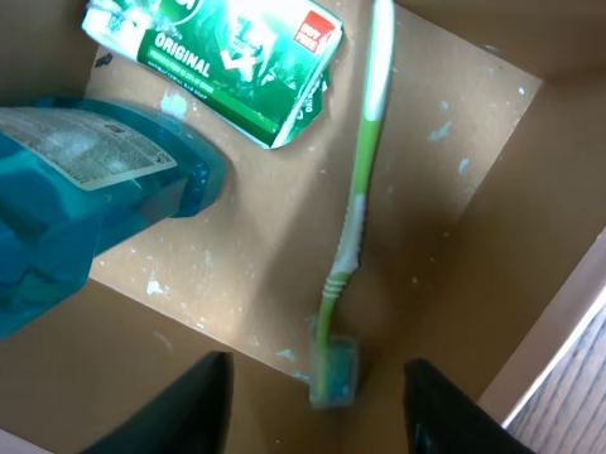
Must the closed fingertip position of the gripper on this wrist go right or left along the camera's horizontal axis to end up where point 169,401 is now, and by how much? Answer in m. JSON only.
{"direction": "left", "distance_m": 0.024}

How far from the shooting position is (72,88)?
18.1 centimetres

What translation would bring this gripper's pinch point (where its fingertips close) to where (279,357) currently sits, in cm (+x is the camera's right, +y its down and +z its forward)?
(-1.4, 3.4, 11.9)

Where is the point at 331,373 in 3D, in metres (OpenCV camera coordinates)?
(0.015, 0.074, 0.206)

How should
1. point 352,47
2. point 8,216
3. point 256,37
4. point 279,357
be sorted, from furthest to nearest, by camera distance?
1. point 279,357
2. point 352,47
3. point 256,37
4. point 8,216

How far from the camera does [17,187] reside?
0.296ft

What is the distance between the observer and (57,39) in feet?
0.521

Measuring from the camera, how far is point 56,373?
15.6cm

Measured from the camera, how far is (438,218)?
186mm

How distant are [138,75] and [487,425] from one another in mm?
189

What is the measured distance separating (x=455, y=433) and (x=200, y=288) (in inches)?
6.52

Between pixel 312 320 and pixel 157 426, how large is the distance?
0.489 feet

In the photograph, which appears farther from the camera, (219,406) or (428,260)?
(428,260)

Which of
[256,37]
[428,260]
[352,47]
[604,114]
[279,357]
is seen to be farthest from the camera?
[279,357]

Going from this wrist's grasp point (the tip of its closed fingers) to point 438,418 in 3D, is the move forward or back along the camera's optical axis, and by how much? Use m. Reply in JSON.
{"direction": "back", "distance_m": 0.026}

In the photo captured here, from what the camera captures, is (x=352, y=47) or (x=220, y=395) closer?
(x=220, y=395)

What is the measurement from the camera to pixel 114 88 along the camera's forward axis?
0.188m

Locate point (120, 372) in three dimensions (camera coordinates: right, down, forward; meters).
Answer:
(-0.075, 0.060, 0.171)

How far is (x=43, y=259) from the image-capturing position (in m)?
0.086

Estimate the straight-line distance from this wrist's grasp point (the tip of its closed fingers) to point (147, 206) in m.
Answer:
0.071

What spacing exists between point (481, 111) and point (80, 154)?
15.2 cm

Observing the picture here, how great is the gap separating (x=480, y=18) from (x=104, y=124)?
13.6 cm

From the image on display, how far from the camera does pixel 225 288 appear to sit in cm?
20.7

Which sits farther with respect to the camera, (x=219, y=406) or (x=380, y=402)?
(x=380, y=402)

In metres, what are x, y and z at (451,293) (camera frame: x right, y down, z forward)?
(0.058, 0.026, 0.158)

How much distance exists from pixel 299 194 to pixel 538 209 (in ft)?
0.328

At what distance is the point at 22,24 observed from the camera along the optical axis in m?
0.140
